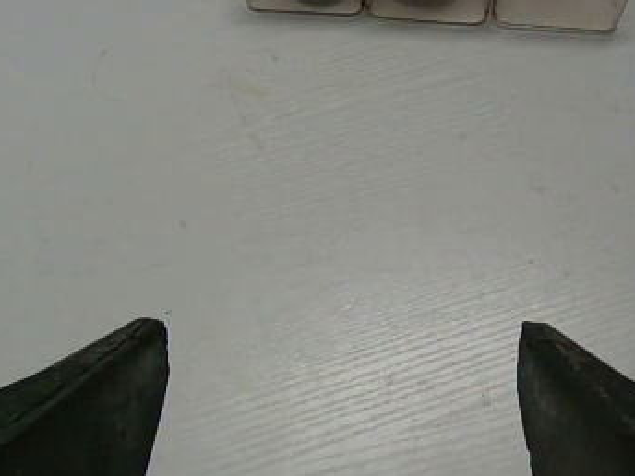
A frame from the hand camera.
Is point (202, 67) set back farther from the camera than point (6, 353)? Format: JSON
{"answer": true}

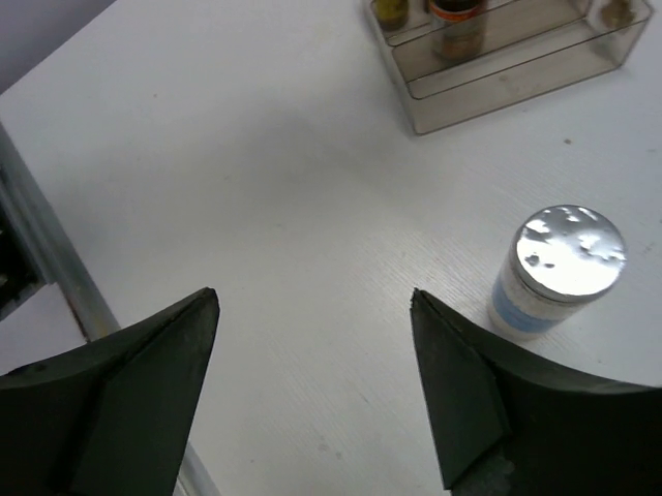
Is point (194, 116) set back farther from the camera than point (447, 110)? Format: JSON
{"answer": true}

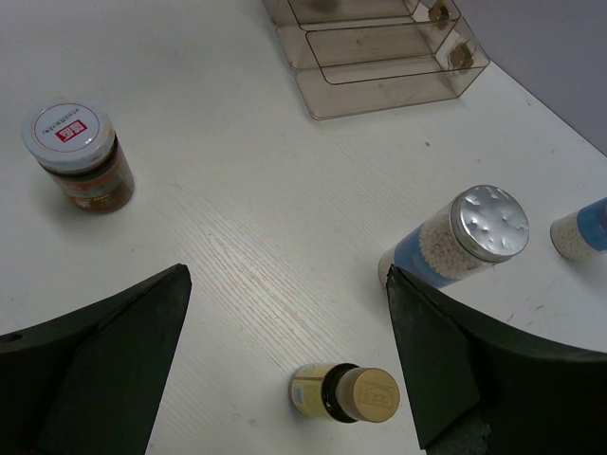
Is point (581, 170) set back farther from the camera than point (264, 94)? Format: JSON
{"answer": true}

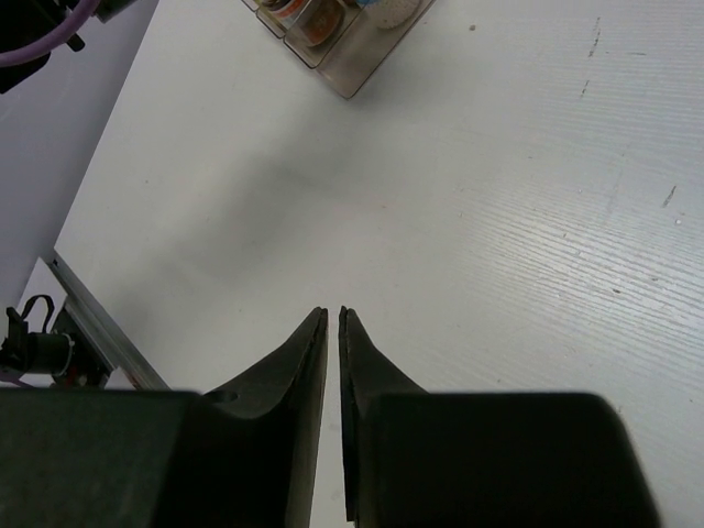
Is point (29, 340) set back farther from the camera than point (686, 235)? Format: JSON
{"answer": true}

